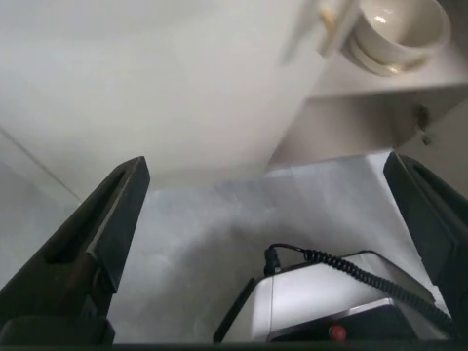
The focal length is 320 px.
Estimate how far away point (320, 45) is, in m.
0.285
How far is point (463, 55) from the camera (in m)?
0.517
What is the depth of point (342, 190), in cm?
83.0
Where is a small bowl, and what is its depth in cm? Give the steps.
Location: (403, 32)
Opposite edges: (354, 32), (450, 32)
Apparent span = 450 − 354 = 96 px
Real span ≈ 13.5 cm
Distance = focal length × real span ÷ apparent span = 320 × 13.5 ÷ 96 = 45.0 cm
